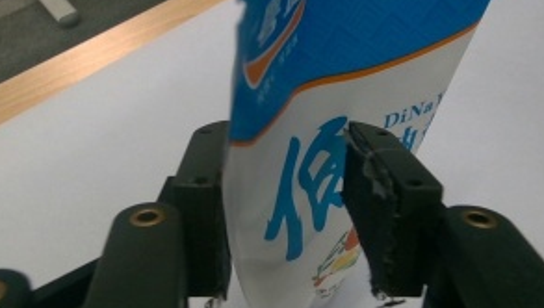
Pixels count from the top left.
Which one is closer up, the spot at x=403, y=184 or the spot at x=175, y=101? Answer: The spot at x=403, y=184
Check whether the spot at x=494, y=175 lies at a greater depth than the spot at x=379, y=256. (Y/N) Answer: Y
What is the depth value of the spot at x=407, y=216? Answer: 79 millimeters
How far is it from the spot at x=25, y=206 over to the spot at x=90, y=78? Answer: 99 millimeters
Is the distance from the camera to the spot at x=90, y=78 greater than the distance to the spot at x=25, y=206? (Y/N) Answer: Y
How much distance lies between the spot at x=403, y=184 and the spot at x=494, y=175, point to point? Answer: 198 millimeters
